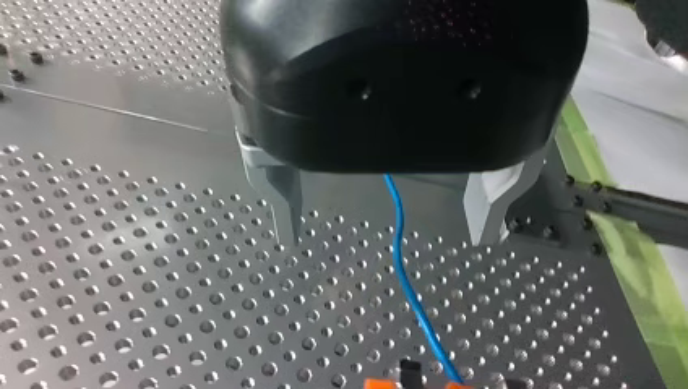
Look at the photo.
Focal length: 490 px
closest between point column 81, row 114 and point column 375, row 318: point column 375, row 318
distance point column 72, row 159 to point column 81, row 114: 0.055 metres
lens-to-point column 213, row 120 distance: 0.424 metres
